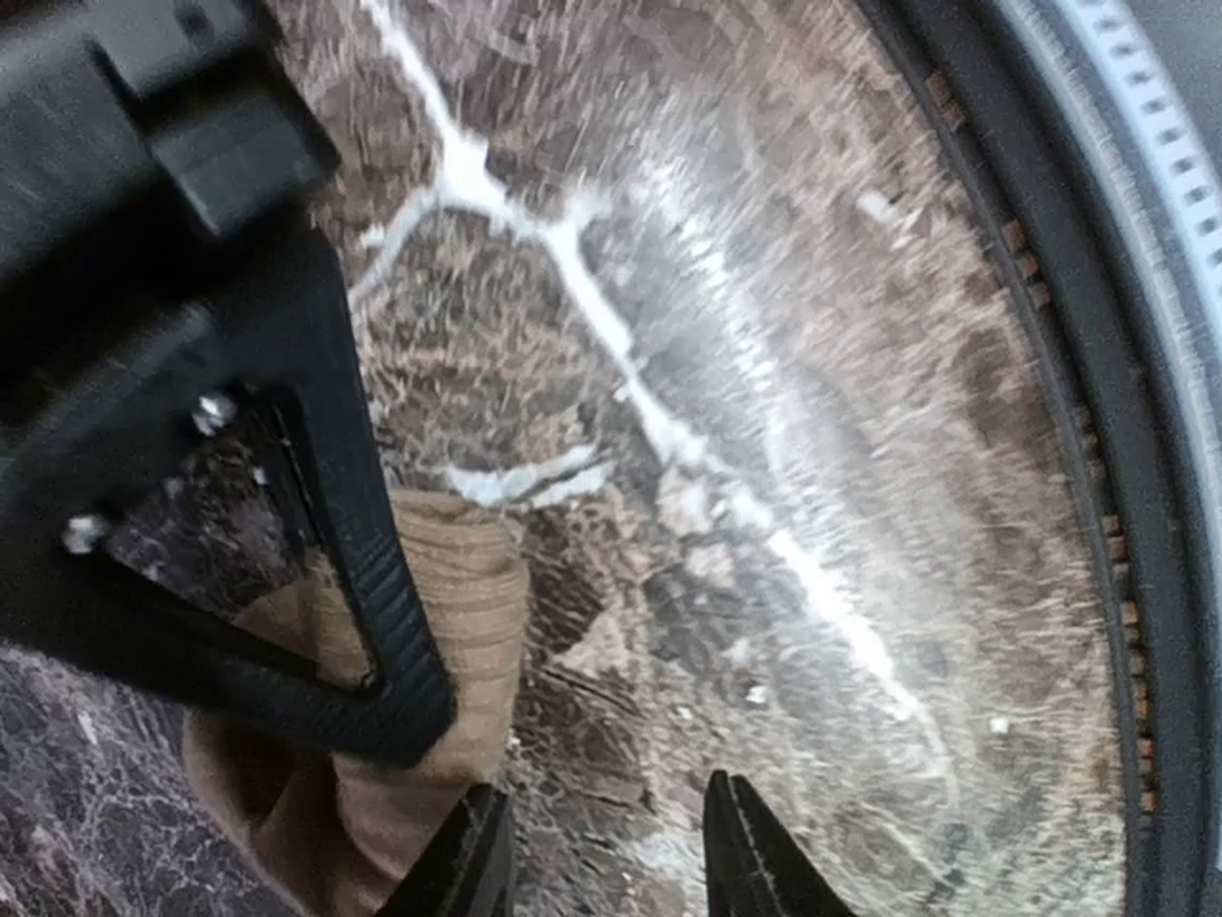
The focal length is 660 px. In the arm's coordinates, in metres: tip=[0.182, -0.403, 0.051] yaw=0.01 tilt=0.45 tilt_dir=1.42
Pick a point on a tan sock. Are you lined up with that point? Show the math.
Tan sock: at (333, 826)
Going straight down, the gripper lands at: (596, 723)
Gap right in the image ~ -0.051 m
Gap up in the image ~ -0.012 m
Image right, in the arm's axes = (cos(yaw), sin(yaw)) = (cos(0.01), sin(0.01)) = (1.000, 0.010)
Image up, in the arm's axes = (-sin(yaw), cos(yaw)) = (-0.010, 1.000)
Move = gap right * image right + gap up * image up = -0.051 * (1.000, 0.010) + (-0.012) * (-0.010, 1.000) = (-0.051, -0.013) m
Goal = tip + move = (0.182, -0.403) + (-0.051, -0.013) = (0.131, -0.416) m
Length of the move = sqrt((-0.051)**2 + (-0.013)**2) = 0.053 m
Lined up (within 0.02 m)? 0.053 >= 0.02, so no
